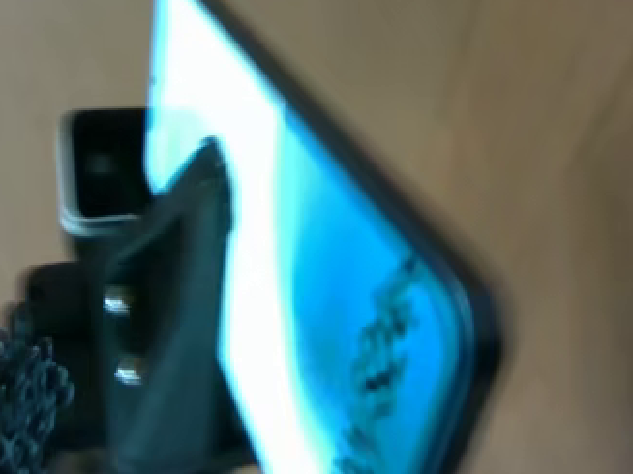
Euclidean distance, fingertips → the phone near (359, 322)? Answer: 9 mm.
